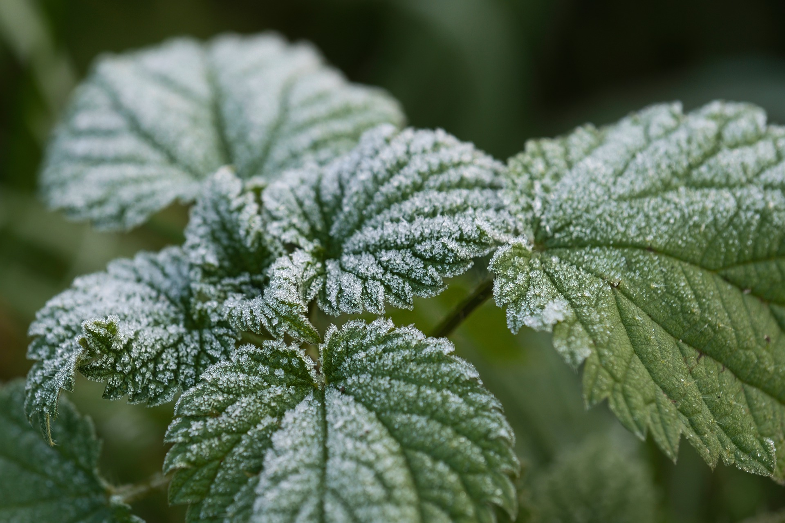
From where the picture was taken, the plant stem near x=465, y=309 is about 10.9 cm away.
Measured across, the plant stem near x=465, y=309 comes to 0.2 cm.
